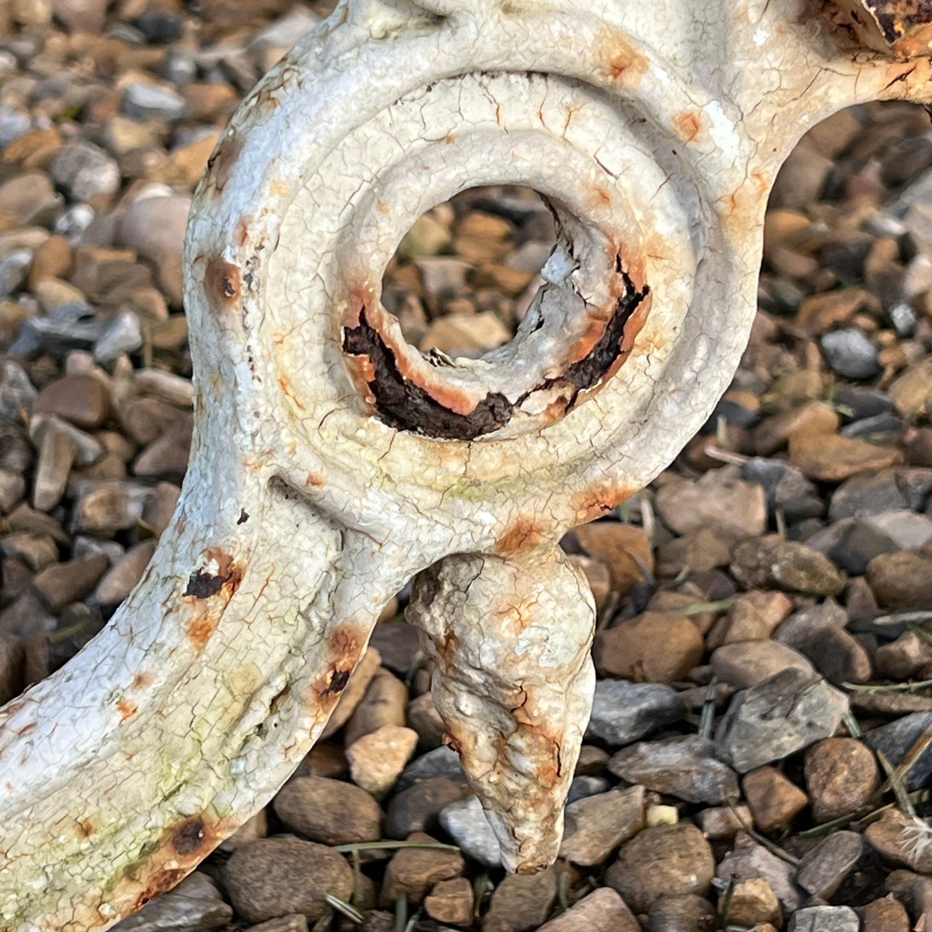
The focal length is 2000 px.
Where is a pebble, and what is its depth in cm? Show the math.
Pixel: (778, 718)
Edges: (716, 749), (838, 691)
Size in the image = √((838 − 716)² + (749 − 691)²) = 135 px
Real size ≈ 2.7 cm
Depth = focal length × real size / size in the image = 2000 × 2.7 / 135 = 40.0 cm
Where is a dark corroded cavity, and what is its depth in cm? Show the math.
Pixel: (494, 404)
Edges: (374, 396), (622, 351)
Size in the image = √((622 − 374)² + (396 − 351)²) = 252 px
Real size ≈ 4.0 cm
Depth = focal length × real size / size in the image = 2000 × 4.0 / 252 = 31.7 cm
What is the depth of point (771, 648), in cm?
42.7
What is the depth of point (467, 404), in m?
0.320
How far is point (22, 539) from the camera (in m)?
0.461
